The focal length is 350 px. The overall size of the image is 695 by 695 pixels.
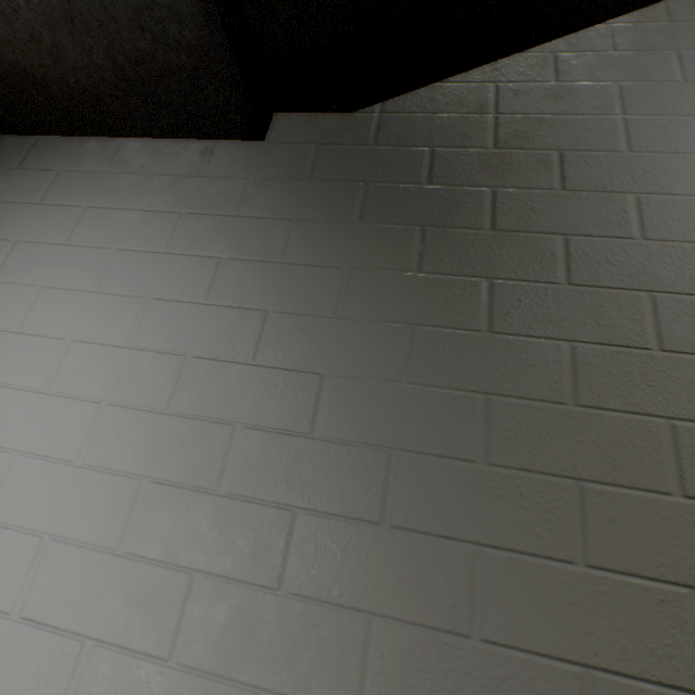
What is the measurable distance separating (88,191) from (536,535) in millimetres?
1762

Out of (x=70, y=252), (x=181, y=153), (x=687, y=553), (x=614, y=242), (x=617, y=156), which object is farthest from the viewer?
(x=181, y=153)

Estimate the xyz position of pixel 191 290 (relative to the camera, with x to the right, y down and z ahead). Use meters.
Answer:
(-0.48, -0.18, 1.07)

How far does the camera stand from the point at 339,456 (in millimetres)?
841

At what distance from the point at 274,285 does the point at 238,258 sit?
0.16 m

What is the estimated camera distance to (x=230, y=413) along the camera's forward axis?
2.99ft

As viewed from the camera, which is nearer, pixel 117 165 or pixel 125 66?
pixel 125 66

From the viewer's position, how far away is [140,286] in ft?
3.60

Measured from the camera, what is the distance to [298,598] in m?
0.74

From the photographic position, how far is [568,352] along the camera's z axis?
87cm

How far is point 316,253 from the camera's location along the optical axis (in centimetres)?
107

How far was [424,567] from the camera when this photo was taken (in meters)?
0.74

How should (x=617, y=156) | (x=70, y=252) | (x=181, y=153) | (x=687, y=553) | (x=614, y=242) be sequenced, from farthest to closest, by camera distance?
(x=181, y=153), (x=70, y=252), (x=617, y=156), (x=614, y=242), (x=687, y=553)

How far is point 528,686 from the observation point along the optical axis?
2.14 feet

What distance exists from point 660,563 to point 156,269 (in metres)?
1.48

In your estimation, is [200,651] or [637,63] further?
[637,63]

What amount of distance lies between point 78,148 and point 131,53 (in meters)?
0.53

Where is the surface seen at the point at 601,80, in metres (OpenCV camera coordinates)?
(0.88, -0.93, 1.21)

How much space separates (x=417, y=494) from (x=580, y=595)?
0.36 metres

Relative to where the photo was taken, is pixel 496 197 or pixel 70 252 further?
pixel 70 252

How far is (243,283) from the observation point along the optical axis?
1.06 meters

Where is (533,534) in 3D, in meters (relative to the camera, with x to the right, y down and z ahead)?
(0.40, 0.40, 0.74)

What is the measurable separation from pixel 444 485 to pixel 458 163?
995 millimetres
